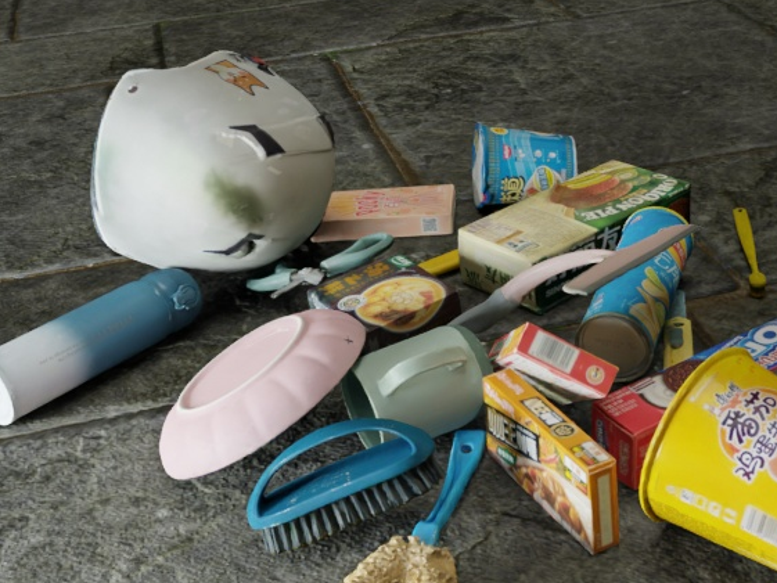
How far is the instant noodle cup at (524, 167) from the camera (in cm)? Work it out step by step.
Edges: (471, 167), (577, 167)
True size across the view ≈ 12.0 cm
Size in pixels = 577 - 471 = 106 px
Focal length ≈ 1270 px
Distance = focal length · true size / size in pixels = 1270 · 12.0 / 106 = 143.8 cm
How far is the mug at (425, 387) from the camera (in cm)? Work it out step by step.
Edges: (341, 380), (483, 380)
True size across the view ≈ 11.2 cm
Size in pixels = 483 - 341 = 142 px
Distance = focal length · true size / size in pixels = 1270 · 11.2 / 142 = 100.2 cm
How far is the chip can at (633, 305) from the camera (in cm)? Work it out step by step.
Edges: (671, 210), (616, 381)
True size across the view ≈ 16.5 cm
Size in pixels = √((671 - 616)² + (381 - 210)²) = 180 px
Distance = focal length · true size / size in pixels = 1270 · 16.5 / 180 = 116.4 cm
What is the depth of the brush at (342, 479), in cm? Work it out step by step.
Edges: (247, 519), (430, 437)
True size across the view ≈ 14.4 cm
Size in pixels = √((430 - 247)² + (519 - 437)²) = 201 px
Distance = focal length · true size / size in pixels = 1270 · 14.4 / 201 = 91.0 cm
